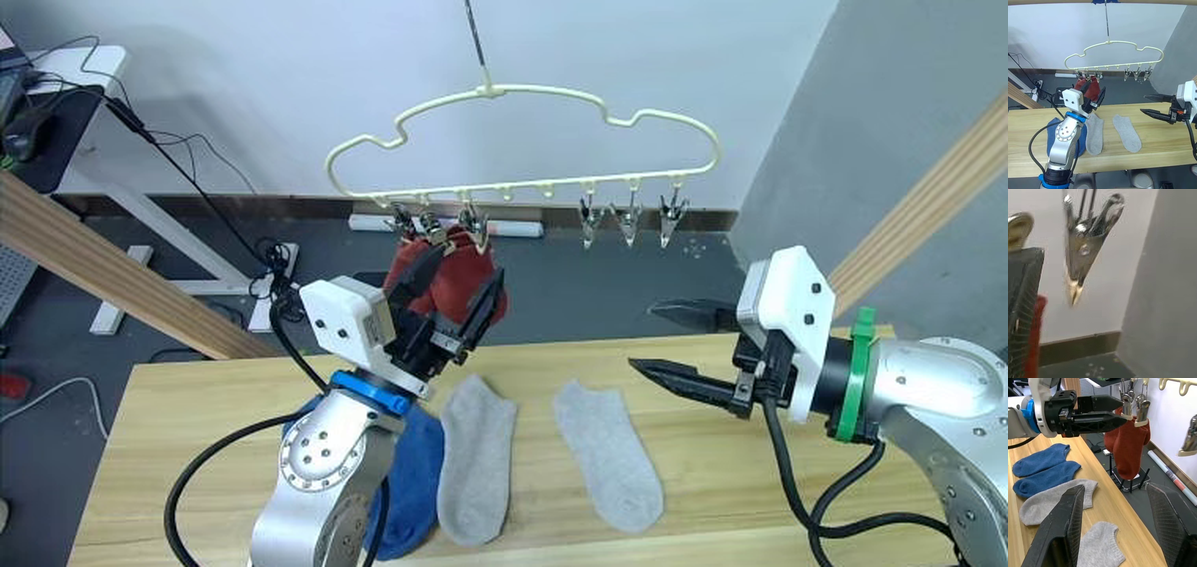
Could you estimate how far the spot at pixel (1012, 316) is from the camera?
Around 0.069 m
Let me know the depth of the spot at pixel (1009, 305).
Around 0.070 m
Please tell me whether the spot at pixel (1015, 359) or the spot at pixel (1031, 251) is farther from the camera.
The spot at pixel (1031, 251)
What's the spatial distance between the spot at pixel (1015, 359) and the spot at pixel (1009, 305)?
Around 0.012 m
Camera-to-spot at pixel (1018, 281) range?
Around 0.077 m
